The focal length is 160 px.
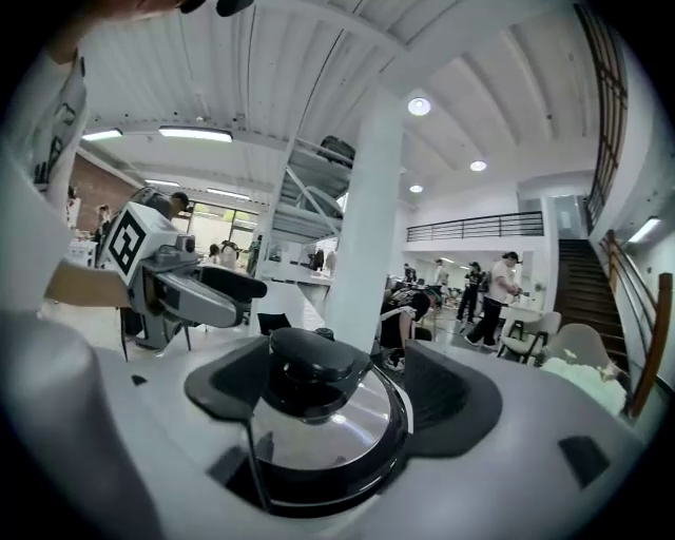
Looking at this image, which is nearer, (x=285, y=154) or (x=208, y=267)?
(x=208, y=267)

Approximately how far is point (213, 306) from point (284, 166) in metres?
1.002

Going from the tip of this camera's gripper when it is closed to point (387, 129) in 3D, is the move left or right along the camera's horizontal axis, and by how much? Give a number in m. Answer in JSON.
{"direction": "right", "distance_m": 0.356}

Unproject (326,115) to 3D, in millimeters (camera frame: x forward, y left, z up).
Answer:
(1552, 126, 1849)

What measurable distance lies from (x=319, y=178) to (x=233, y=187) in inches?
150.24

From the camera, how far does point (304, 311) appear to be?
4.941 ft

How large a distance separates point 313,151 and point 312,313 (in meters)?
1.381

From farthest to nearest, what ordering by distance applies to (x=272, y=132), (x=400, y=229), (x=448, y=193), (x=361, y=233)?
1. (x=400, y=229)
2. (x=448, y=193)
3. (x=272, y=132)
4. (x=361, y=233)

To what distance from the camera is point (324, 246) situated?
19.538ft

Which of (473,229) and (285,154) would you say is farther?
(473,229)

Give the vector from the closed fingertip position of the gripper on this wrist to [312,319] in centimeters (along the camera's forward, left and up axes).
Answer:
(125.7, 20.5, -43.5)

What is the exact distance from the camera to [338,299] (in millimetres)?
860

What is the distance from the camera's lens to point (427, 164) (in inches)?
195.52

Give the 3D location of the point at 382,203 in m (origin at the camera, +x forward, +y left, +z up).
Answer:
(0.865, -0.263, 0.352)

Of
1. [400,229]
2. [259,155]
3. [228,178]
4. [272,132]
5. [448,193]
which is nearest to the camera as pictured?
[272,132]

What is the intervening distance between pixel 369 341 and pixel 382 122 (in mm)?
1431

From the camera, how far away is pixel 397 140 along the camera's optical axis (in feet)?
2.935

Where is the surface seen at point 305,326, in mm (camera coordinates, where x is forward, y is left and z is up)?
(1180, 243, -485)

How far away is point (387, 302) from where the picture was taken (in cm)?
141.7

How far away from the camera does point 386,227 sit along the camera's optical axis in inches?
34.51

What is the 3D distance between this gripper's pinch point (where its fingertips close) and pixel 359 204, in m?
0.841

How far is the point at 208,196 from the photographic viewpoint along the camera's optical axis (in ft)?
12.987

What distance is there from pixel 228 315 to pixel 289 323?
116.3 cm

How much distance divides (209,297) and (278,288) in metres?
2.199

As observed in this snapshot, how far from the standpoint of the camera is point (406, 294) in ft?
4.388

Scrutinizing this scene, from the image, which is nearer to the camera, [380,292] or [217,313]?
[217,313]

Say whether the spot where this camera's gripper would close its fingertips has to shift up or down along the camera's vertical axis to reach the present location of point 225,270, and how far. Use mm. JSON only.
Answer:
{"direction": "up", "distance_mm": 44}
